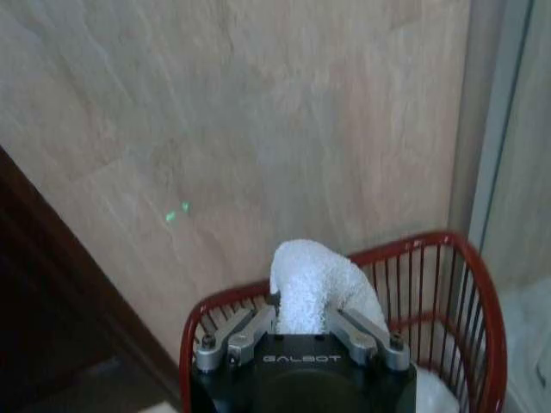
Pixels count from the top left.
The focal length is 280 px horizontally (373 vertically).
Query: What depth would a depth sensor at the camera report for the surface at (235, 77)?
Result: It's 28.0 centimeters away.
Query: does the camera sit more than 16 centimeters from the surface at (223, 93)
Yes or no?
Result: Yes
Query: What is the depth value of the surface at (376, 82)?
Result: Close to 29.7 centimeters.
Query: Let me know whether the surface at (383, 159) is farther from the camera than 20 centimeters. Yes or no?
Result: Yes
